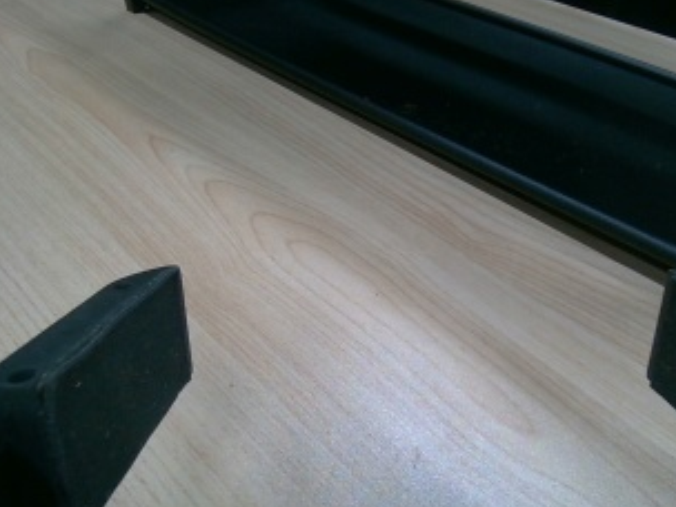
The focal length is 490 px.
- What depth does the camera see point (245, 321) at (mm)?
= 197
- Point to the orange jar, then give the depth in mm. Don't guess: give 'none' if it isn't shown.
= none
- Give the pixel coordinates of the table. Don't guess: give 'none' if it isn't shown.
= (294, 292)
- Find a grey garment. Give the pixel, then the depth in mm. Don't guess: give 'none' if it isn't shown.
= none
